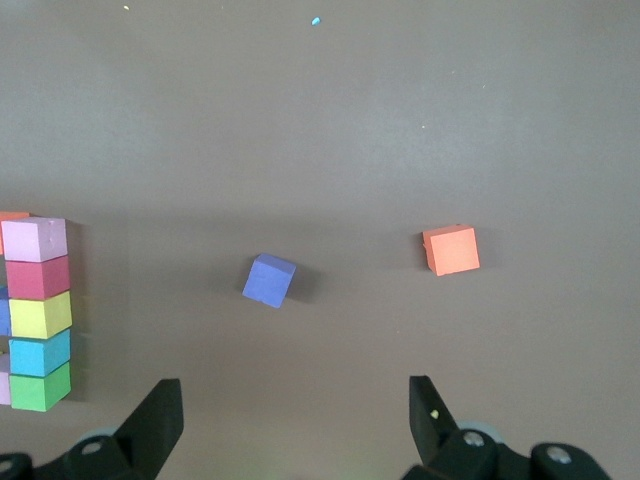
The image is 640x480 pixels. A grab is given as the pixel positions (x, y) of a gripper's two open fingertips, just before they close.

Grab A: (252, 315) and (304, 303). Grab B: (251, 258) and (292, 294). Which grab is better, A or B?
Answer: B

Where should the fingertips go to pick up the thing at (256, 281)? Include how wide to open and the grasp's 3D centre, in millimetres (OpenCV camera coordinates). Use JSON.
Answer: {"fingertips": [[247, 269], [295, 288]], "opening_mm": 81, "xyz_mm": [-80, 59, 610]}

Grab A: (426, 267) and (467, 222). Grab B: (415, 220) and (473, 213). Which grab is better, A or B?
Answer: A

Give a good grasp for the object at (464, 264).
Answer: [[420, 255], [478, 240]]

